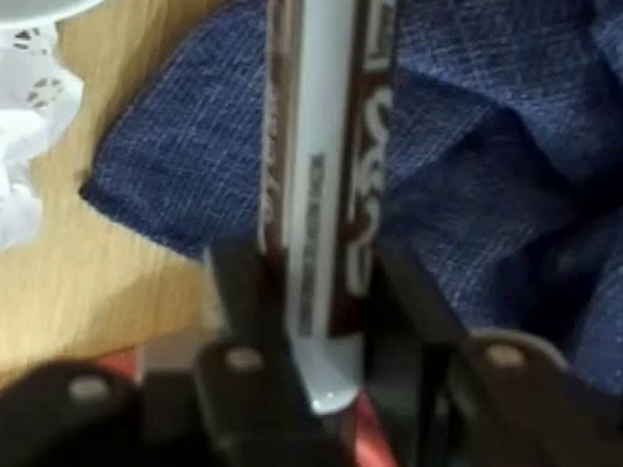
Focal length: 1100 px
- shallower of the spot at (434, 420) and the spot at (474, 82): The spot at (434, 420)
- closest between the spot at (263, 394) and the spot at (613, 143): The spot at (263, 394)
- the spot at (613, 143) → the marker at pixel (320, 23) length: 11.0 inches
- depth to the marker at pixel (320, 23): 5.5 inches
- far object the spot at (432, 193) vs the spot at (323, 288): The spot at (432, 193)
- the spot at (29, 418) depth (from camera): 4.4 inches
